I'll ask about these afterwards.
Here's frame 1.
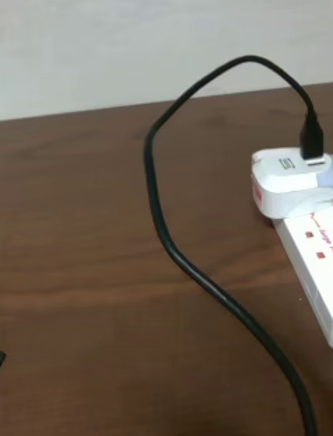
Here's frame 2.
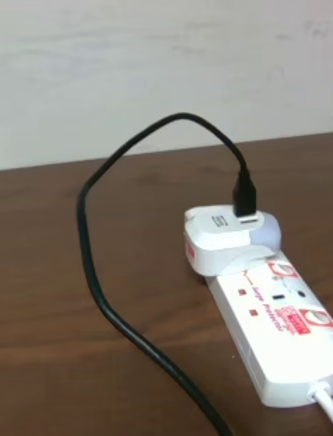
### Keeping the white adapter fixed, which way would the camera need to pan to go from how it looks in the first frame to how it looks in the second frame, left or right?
Right

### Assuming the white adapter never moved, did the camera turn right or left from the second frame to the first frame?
Left

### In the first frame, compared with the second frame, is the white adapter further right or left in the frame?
Right

